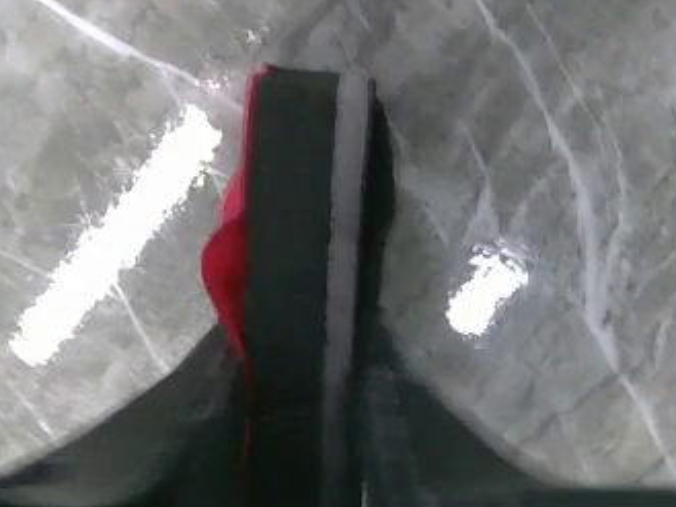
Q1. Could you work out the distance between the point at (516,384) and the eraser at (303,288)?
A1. About 60 millimetres.

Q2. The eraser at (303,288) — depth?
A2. About 118 millimetres.

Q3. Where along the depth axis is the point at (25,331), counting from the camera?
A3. About 155 millimetres.

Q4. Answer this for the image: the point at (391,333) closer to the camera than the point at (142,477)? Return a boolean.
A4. False

